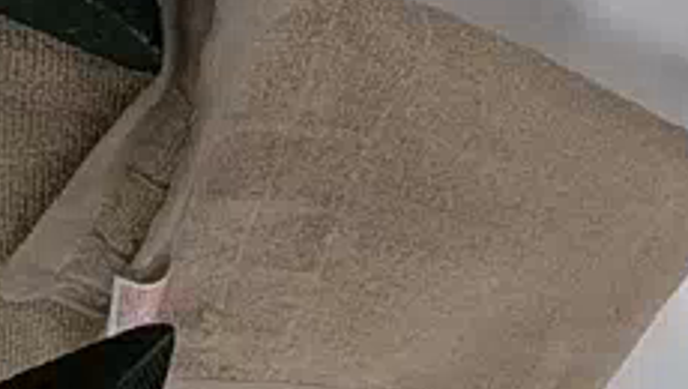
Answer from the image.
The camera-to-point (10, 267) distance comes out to 215 mm.
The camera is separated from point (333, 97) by 204 mm.
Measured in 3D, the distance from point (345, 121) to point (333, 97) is 11 mm.
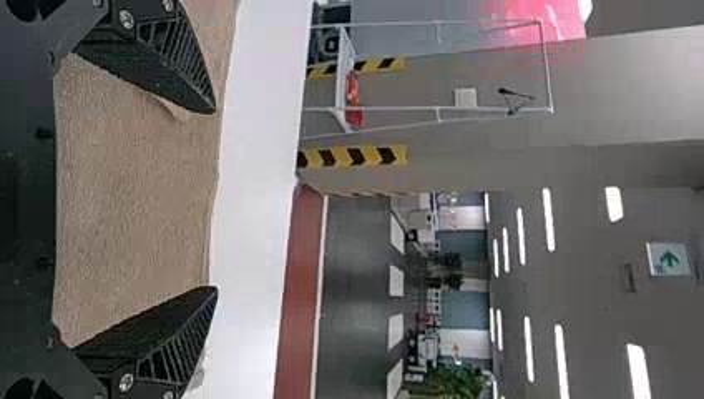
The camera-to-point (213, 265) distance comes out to 387 mm.
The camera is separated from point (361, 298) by 4561 mm.
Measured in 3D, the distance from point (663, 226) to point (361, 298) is 3118 mm.
